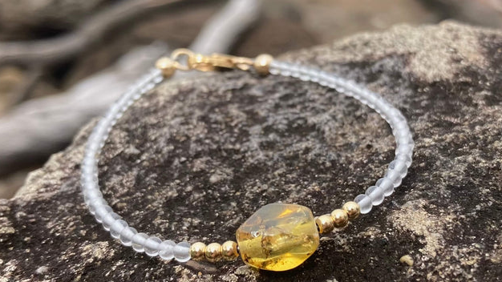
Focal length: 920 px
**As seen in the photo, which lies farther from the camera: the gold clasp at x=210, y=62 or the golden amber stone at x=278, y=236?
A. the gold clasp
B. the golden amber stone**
A

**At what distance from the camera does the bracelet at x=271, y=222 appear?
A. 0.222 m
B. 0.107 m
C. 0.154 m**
C

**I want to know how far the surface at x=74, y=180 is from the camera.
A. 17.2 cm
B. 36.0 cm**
A

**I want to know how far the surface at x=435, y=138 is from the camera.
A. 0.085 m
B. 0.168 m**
B

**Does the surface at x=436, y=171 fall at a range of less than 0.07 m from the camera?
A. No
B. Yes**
A

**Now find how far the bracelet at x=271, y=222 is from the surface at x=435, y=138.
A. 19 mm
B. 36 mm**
B

